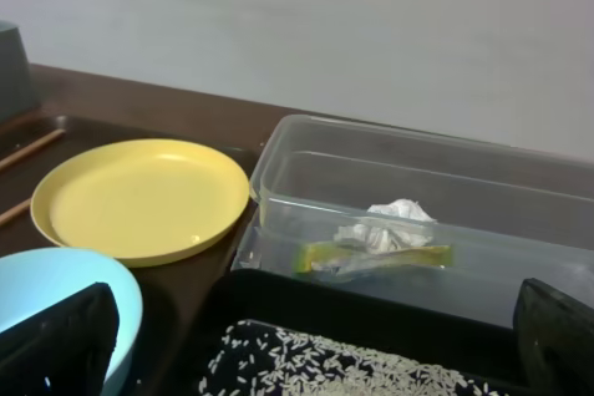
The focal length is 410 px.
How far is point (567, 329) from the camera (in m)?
0.073
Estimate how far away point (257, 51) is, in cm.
59.0
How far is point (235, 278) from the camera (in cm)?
26.8
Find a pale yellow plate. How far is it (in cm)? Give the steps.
Pixel: (141, 201)
Edge pixels: (31, 202), (245, 202)
Size in the image = 245 − 31 = 214 px
True size ≈ 18.0 cm
Distance from the camera = focal length × true size / size in the image = 410 × 18.0 / 214 = 34.5 cm
